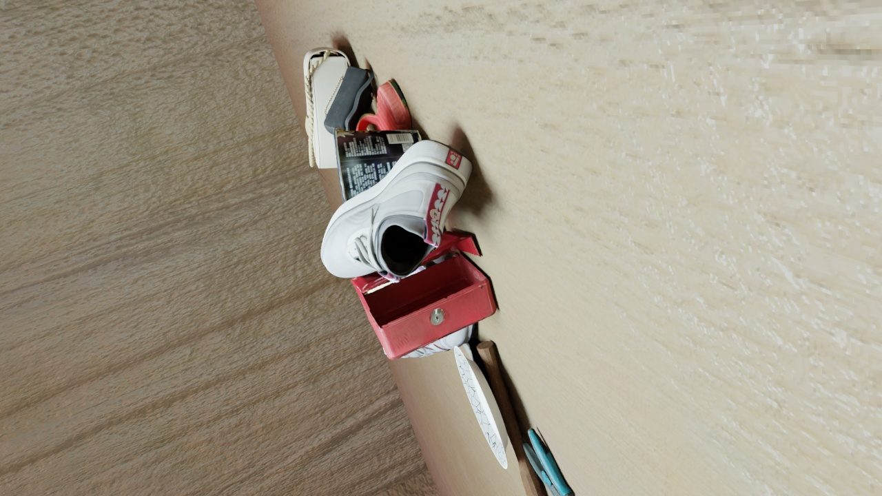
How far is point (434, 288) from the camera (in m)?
0.767
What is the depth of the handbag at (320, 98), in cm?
113.1
